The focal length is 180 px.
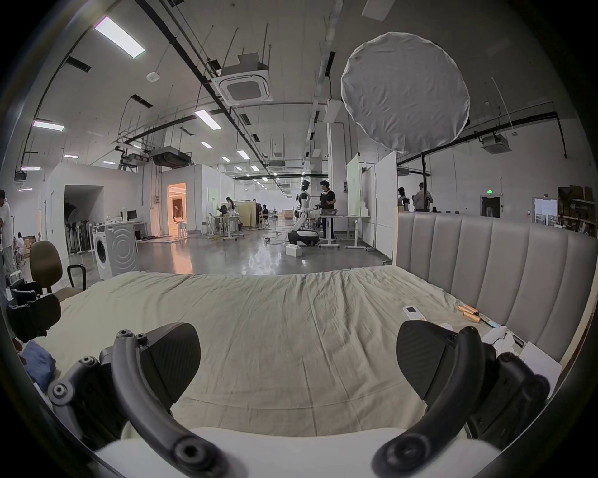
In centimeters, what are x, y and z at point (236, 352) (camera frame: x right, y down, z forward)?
(-16.7, 30.1, 39.1)

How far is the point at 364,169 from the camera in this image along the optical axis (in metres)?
4.01

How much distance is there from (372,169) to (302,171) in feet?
14.99

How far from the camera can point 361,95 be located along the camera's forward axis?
2.765 ft

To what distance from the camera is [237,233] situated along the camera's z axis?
6126mm

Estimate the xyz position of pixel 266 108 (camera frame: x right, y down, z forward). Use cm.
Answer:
(-125.4, -502.5, 551.9)

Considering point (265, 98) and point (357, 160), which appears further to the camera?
point (357, 160)

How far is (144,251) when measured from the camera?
3833 millimetres

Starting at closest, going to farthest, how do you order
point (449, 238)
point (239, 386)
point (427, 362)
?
point (427, 362) < point (239, 386) < point (449, 238)

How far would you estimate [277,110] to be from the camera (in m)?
5.64

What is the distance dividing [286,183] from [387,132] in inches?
261.76

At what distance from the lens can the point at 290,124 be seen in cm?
635.4

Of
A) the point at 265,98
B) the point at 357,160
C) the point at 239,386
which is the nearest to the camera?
the point at 239,386

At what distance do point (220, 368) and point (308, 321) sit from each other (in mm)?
313

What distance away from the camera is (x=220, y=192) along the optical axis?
286.32 inches

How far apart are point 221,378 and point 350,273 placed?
84.9cm

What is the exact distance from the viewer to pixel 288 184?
7.26 m

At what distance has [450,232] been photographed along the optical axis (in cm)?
57.6

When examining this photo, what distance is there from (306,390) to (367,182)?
4150 millimetres

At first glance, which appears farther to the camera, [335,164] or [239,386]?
[335,164]

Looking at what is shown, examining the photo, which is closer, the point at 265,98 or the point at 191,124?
the point at 265,98

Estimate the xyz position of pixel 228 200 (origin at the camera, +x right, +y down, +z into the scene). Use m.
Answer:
(-2.723, -1.484, 6.341)

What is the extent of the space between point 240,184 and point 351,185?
506.6cm
